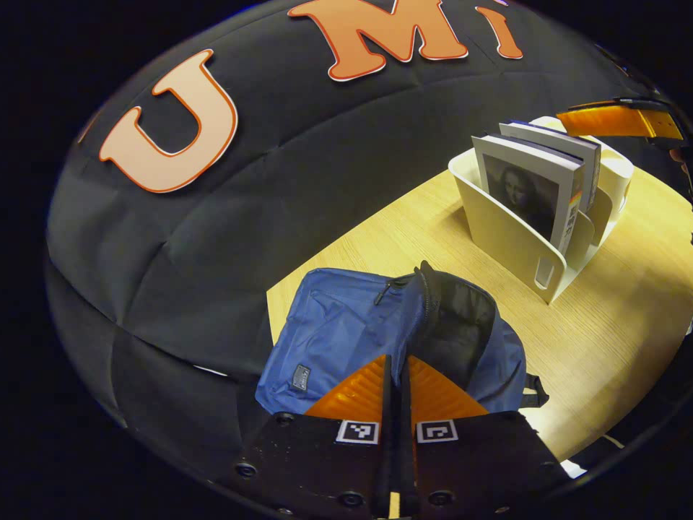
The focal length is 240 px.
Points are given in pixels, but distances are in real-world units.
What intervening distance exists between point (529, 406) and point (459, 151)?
716 millimetres

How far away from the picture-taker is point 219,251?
20.79 inches

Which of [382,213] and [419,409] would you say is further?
[382,213]

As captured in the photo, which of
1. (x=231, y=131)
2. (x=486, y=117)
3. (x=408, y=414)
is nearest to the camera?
(x=408, y=414)

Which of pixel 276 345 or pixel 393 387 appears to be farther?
pixel 276 345

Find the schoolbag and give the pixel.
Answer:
[353, 332]

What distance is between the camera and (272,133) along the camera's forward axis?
370 millimetres

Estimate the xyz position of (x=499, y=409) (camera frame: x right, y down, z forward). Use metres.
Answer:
(0.185, 0.222, 0.187)

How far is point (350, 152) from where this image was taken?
0.464m

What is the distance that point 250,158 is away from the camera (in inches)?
15.72

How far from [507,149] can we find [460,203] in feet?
1.026

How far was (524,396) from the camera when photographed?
0.193 m

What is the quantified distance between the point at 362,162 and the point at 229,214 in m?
0.335

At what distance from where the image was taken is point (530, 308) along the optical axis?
0.276 m

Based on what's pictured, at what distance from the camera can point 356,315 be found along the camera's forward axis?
13.93 inches

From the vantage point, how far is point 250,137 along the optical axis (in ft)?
1.182

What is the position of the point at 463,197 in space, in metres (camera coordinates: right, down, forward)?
(0.191, -0.121, 0.337)

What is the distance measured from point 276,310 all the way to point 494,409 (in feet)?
1.901
